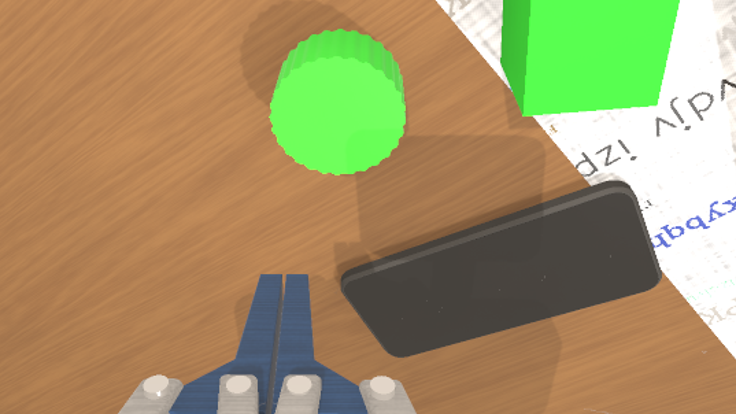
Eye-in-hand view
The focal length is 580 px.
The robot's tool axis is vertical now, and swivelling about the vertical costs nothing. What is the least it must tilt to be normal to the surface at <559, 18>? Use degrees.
Around 0 degrees
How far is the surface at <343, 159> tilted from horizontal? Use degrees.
Around 0 degrees
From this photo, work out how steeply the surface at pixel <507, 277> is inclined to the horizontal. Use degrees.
Around 0 degrees
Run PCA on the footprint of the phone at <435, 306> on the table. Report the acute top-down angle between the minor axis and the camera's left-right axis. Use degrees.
Around 63 degrees
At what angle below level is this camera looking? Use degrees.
Around 51 degrees
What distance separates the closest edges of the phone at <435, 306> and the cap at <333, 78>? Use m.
Around 0.07 metres
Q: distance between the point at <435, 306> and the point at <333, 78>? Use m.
Around 0.15 metres
